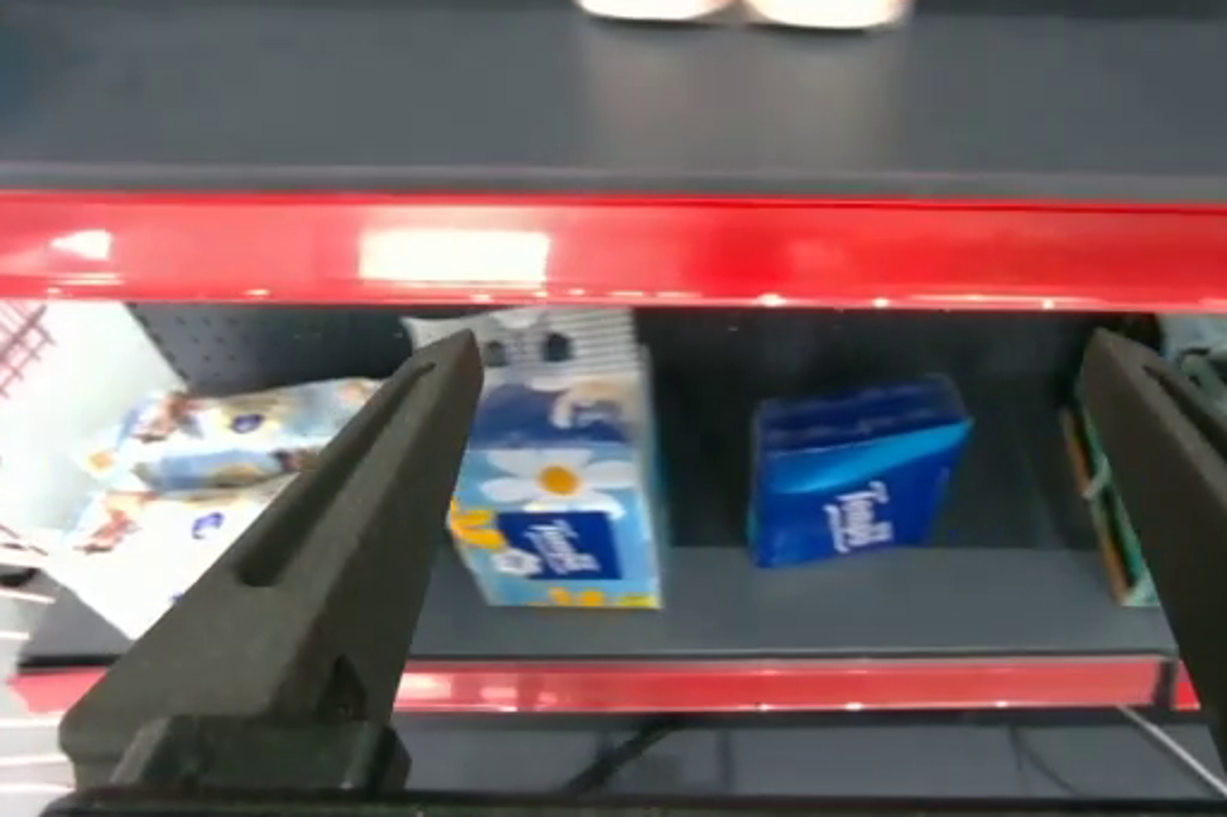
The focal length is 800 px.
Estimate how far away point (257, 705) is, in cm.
6.6
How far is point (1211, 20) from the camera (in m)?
0.38
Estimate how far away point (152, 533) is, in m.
0.55
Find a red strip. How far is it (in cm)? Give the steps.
Position in the image: (720, 243)
Edges: (718, 304), (719, 198)
Span in the image = √((719 - 718)² + (304 - 198)²) = 106 px
True span ≈ 3.7 cm
Depth = focal length · true span / span in the image = 800 · 3.7 / 106 = 27.9 cm
